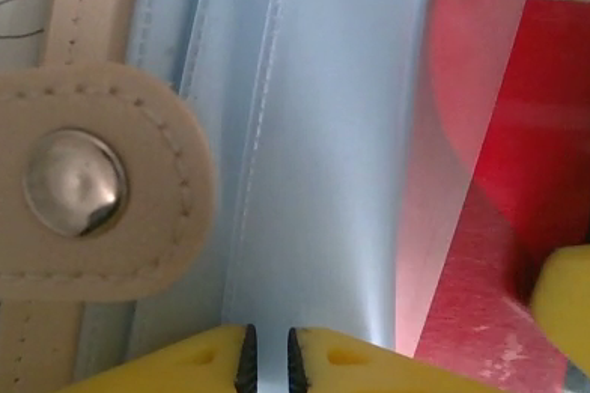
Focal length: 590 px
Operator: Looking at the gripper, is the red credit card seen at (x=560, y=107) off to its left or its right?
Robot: Right.
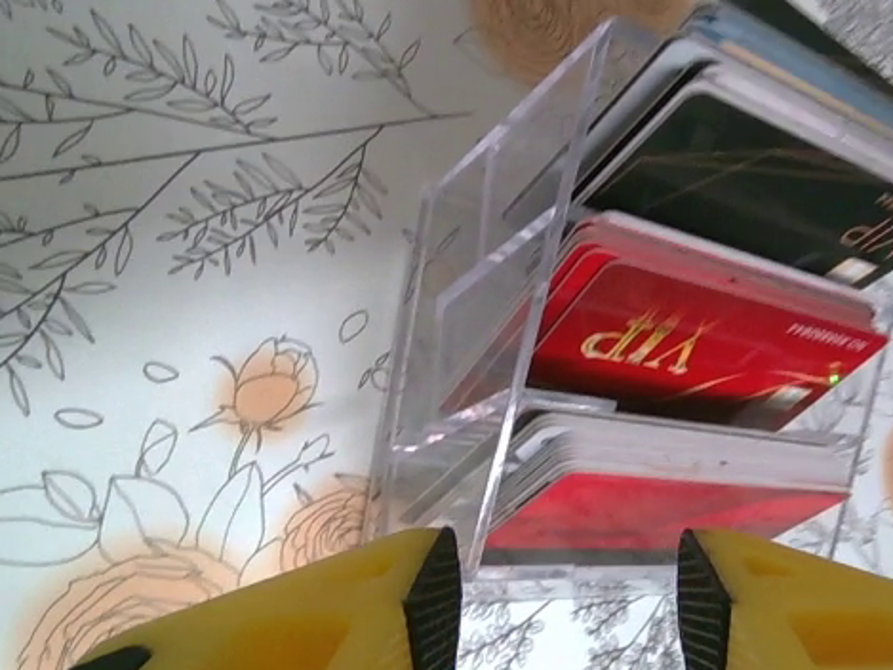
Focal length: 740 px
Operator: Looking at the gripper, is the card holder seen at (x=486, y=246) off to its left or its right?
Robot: Left.
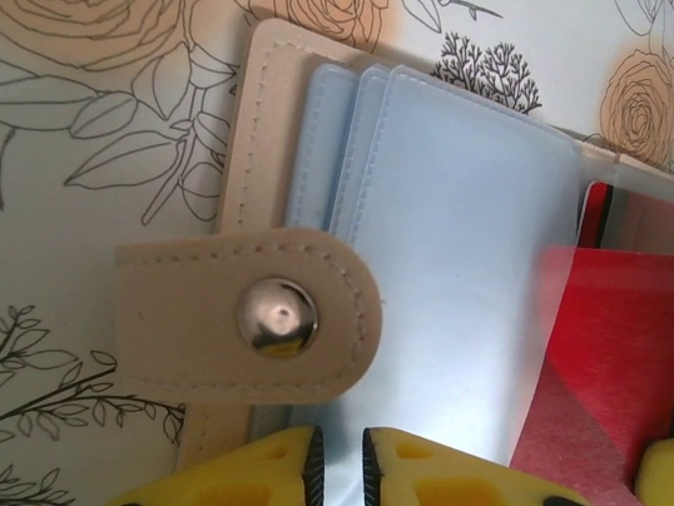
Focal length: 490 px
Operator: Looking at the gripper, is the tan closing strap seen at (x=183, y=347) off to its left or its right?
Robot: Left.
